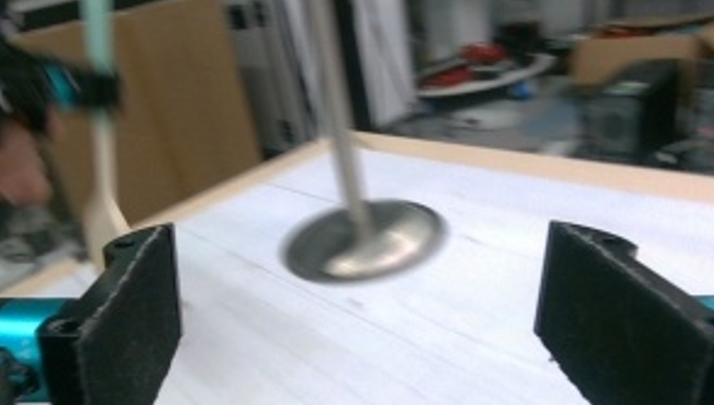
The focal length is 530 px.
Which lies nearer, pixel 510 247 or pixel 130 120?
pixel 510 247

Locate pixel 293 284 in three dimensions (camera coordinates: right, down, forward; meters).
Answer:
(-0.053, 0.068, 0.437)

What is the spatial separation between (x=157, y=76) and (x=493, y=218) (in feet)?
5.369

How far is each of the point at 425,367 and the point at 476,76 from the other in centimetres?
303.2

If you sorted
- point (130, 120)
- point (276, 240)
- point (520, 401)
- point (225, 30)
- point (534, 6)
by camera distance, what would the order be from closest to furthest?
point (520, 401) → point (276, 240) → point (130, 120) → point (225, 30) → point (534, 6)

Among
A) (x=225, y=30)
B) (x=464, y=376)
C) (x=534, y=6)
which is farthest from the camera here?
(x=534, y=6)

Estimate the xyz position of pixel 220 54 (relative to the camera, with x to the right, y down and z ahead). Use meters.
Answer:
(-0.511, -0.548, 1.966)

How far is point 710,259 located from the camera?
36.9 cm

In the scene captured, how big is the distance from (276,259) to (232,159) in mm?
1662

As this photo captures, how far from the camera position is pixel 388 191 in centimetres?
57.2

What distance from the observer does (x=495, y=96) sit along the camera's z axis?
3228 mm

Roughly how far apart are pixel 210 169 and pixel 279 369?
1.766m

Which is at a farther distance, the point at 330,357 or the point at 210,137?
the point at 210,137

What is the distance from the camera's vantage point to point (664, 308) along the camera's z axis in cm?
7.6

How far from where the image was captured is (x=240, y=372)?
34.4 cm

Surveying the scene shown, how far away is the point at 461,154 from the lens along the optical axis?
634mm

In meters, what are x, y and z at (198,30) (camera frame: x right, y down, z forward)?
(-0.572, -0.617, 1.895)

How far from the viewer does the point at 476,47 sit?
10.833 feet

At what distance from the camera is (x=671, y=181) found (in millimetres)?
479

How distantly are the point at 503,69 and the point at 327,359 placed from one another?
3109mm

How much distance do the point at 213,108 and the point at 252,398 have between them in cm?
179.1

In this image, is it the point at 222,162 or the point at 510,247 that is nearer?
the point at 510,247

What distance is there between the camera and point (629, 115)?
5.584ft
